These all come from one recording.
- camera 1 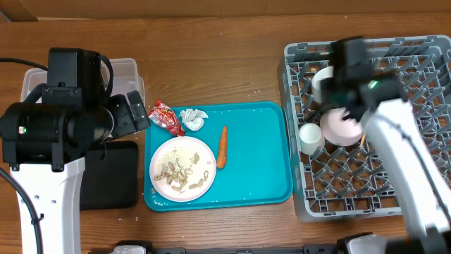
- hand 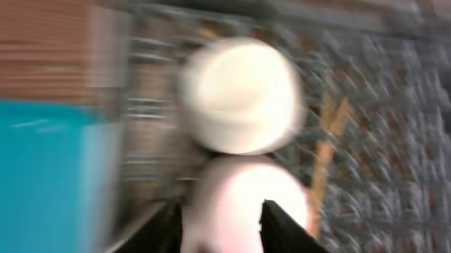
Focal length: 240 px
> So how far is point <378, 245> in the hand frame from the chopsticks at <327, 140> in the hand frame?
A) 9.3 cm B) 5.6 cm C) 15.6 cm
C) 15.6 cm
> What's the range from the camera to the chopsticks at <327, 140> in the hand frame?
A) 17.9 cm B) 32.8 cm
B) 32.8 cm
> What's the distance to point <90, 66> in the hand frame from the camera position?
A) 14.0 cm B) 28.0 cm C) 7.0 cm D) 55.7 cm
B) 28.0 cm
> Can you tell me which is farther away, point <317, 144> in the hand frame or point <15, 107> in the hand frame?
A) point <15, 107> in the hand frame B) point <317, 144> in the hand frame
B) point <317, 144> in the hand frame
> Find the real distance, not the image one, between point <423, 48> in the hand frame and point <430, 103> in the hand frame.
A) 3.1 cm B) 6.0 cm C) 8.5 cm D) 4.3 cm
C) 8.5 cm
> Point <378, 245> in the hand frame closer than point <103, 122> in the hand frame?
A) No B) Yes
A) No
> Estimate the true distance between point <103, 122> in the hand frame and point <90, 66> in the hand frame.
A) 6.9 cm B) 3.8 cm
A) 6.9 cm
